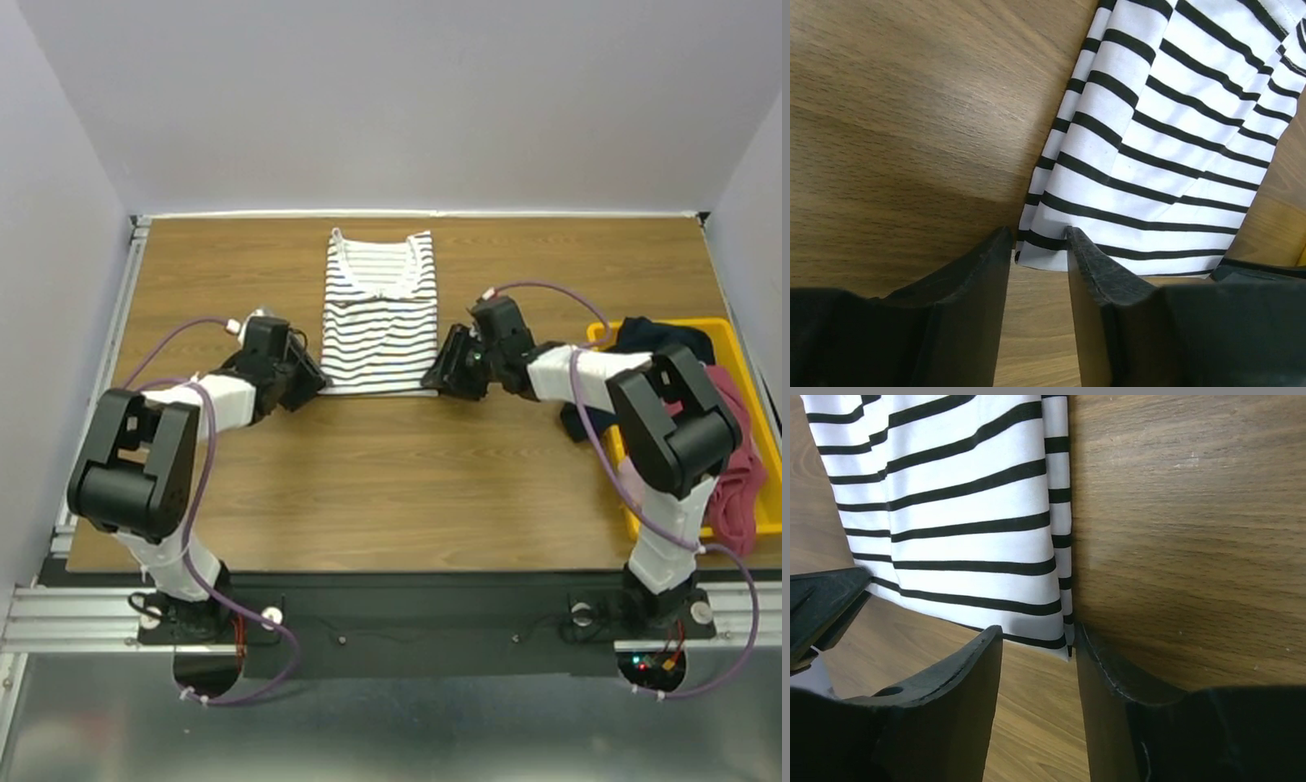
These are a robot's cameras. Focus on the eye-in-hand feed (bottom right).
Seen from the camera, the striped cloth at 967,516 lies further off than the spot at 1055,410 by about 1.4 inches.
From the lens, the spot at 839,464 is about 8.3 inches away.
Along the camera's viewing axis, the spot at 1135,721 is 1.8 inches out.
The spot at 1214,465 lies at roughly 3.7 inches from the camera.
Measured point to point, the striped cloth at 967,516 and the spot at 847,678 are 18.0 inches apart.
From the camera, the spot at 1081,463 is more distant than the spot at 1245,487 by 1.2 inches.
The distance between the camera and the spot at 847,678 comes out to 18.8 inches.
The direct distance between the spot at 1055,410 and the spot at 1214,465 works out to 2.3 inches.
